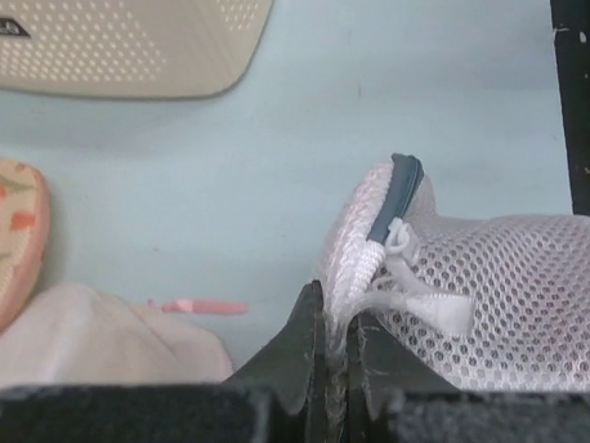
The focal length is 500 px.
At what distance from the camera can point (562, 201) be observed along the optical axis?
35.8cm

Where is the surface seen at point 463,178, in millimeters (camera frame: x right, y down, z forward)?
(131, -34, 381)

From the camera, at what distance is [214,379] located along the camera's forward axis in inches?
13.10

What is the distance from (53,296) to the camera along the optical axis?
0.367 meters

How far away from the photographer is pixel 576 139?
380 mm

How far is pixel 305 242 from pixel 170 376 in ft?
0.444

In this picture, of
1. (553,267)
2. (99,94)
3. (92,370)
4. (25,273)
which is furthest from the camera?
(99,94)

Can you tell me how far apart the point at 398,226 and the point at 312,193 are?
272 mm

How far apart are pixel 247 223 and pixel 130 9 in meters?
0.170

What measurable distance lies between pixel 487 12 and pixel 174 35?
0.871 ft

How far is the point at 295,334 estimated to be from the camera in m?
0.102

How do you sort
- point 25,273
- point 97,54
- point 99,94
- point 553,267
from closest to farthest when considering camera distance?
1. point 553,267
2. point 25,273
3. point 97,54
4. point 99,94

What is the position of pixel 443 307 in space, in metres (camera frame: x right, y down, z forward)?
(0.037, 0.021, 0.121)

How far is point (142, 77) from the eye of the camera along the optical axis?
0.431 m

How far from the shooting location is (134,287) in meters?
0.407

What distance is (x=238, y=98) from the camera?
1.476ft

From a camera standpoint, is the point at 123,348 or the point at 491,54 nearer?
the point at 123,348

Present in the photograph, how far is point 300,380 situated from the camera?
78 millimetres

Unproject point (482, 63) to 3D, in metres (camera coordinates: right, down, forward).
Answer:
(0.158, -0.133, 0.413)

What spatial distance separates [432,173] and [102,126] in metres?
0.295

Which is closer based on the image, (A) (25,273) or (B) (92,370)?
(B) (92,370)

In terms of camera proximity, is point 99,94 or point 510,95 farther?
point 99,94

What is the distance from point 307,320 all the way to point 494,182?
309 millimetres
